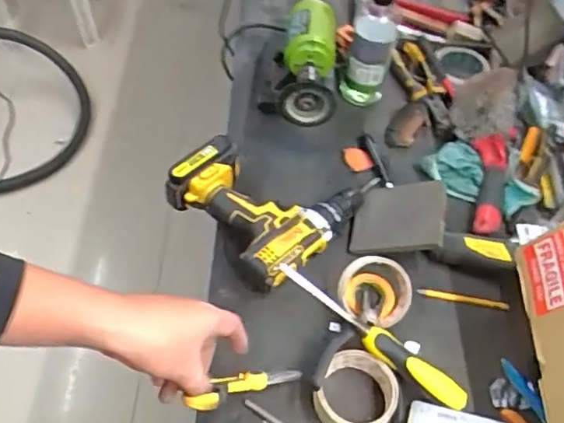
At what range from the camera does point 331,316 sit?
0.70m

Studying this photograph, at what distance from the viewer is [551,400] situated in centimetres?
54.9

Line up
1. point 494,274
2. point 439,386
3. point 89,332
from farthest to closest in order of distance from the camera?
1. point 494,274
2. point 439,386
3. point 89,332

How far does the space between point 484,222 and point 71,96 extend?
5.491 feet

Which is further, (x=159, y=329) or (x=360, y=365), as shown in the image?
(x=360, y=365)

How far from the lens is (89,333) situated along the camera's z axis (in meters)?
0.48

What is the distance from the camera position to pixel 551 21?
0.99 meters

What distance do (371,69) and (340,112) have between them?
0.11 meters

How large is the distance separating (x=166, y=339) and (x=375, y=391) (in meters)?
0.28

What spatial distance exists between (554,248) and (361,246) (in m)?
0.24

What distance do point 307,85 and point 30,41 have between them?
1453mm

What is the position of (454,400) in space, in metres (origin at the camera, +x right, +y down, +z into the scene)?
(0.188, 0.207, 0.639)

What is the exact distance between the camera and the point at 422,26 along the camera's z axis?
41.56 inches

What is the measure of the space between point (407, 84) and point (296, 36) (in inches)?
8.60

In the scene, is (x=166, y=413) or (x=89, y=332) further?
(x=166, y=413)

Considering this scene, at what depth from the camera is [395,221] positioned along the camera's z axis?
76.3cm

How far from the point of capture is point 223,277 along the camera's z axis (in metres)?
0.74

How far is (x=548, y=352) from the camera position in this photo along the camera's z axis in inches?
22.17

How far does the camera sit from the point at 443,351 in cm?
79.3

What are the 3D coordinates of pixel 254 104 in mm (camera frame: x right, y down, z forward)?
(-44, -171, 929)

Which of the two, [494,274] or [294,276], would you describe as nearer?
[294,276]

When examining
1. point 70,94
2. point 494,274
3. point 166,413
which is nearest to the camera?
point 494,274

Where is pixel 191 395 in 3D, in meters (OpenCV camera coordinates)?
(-0.087, 0.177, 0.557)
